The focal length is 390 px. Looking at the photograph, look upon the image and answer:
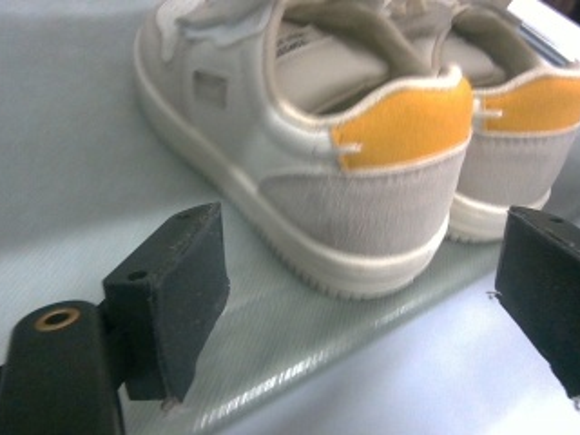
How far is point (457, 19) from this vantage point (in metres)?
0.144

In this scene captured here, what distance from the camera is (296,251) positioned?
0.126 metres

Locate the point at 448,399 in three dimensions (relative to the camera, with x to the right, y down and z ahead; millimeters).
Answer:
(50, 57, 118)

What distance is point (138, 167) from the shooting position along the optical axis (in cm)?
15.3

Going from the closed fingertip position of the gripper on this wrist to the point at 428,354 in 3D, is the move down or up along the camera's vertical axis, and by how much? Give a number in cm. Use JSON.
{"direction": "down", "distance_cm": 3.8}

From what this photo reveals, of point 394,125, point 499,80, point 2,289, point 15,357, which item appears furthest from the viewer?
point 499,80

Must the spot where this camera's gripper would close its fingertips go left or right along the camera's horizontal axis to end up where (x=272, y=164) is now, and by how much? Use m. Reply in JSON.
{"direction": "left", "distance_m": 0.025}

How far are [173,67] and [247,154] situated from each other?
4.4cm

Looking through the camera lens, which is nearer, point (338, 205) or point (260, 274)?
point (338, 205)

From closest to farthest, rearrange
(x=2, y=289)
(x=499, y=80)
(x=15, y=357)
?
(x=15, y=357) < (x=2, y=289) < (x=499, y=80)

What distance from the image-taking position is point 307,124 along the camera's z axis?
10.2 centimetres

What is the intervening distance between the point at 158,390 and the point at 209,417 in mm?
36

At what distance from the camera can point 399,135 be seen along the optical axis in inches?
3.84

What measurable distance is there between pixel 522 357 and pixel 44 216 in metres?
0.168

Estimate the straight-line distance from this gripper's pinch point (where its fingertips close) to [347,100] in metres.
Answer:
0.045

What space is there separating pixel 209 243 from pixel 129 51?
0.495ft

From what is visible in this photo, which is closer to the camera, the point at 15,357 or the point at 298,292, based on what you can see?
the point at 15,357

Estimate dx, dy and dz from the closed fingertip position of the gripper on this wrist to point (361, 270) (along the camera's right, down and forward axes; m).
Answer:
(0.002, 0.009, 0.006)

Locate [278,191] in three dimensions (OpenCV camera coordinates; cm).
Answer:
(-0.3, -0.8, 11.9)

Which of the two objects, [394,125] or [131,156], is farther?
[131,156]

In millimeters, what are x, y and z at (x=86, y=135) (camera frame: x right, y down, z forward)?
(-78, -32, 160)

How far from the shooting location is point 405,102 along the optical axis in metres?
0.097

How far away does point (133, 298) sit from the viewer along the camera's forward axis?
6.8cm

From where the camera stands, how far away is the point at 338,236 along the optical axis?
0.114m

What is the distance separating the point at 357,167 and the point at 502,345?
0.290 feet

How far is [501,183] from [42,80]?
19.0cm

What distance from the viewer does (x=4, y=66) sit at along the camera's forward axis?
177 millimetres
